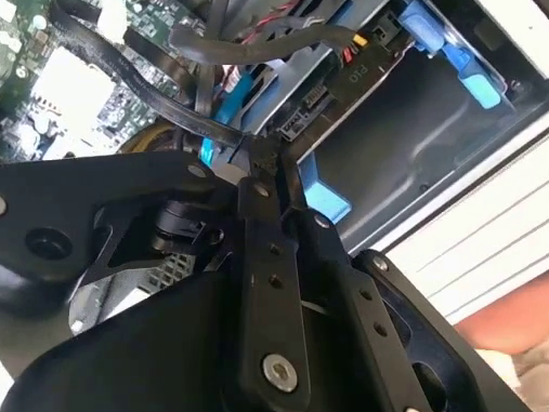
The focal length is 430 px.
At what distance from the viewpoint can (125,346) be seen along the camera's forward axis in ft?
0.213

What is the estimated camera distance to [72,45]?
27.2 centimetres

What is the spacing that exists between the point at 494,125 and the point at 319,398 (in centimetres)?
14.0

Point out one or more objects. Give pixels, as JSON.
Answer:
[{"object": "flat black disk wire", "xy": [159, 105]}]

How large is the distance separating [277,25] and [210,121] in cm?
8.9

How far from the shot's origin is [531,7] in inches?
5.03

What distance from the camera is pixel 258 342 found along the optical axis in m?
0.069

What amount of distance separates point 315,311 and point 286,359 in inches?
0.97

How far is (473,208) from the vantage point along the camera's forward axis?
39.3cm

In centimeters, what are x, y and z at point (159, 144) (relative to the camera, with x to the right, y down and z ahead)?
(-6.8, -3.7, 25.0)

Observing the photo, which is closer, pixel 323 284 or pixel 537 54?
pixel 323 284

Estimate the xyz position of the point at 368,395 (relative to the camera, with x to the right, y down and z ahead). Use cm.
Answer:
(1.5, 3.1, 7.2)

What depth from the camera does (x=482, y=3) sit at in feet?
0.417

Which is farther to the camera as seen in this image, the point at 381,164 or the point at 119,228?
the point at 381,164

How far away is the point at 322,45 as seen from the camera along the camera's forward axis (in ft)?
0.546

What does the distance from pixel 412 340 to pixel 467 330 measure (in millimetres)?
580

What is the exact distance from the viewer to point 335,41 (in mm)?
143

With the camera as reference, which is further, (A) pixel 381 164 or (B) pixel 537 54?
(A) pixel 381 164
